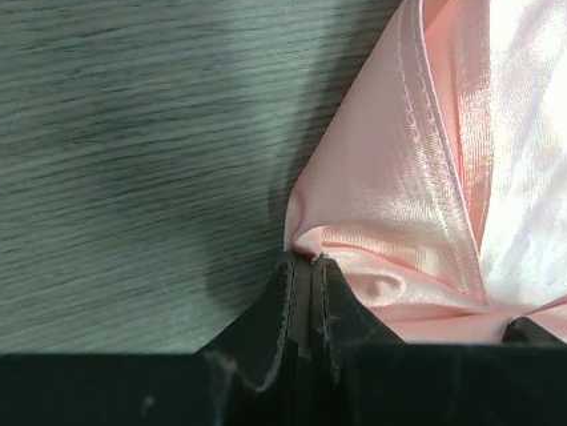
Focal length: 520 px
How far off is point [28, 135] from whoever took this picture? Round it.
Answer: 11 cm.
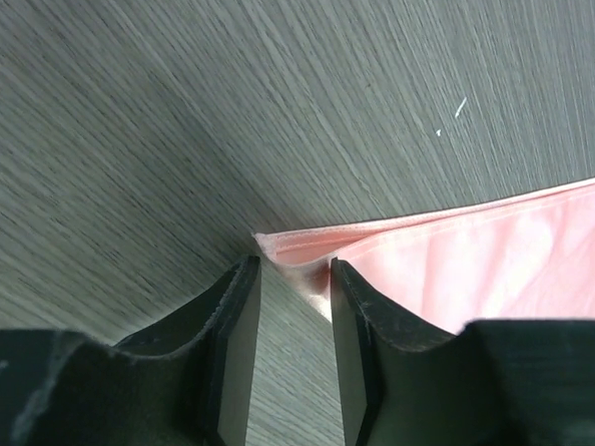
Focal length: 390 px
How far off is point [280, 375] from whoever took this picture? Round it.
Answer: 18 cm.
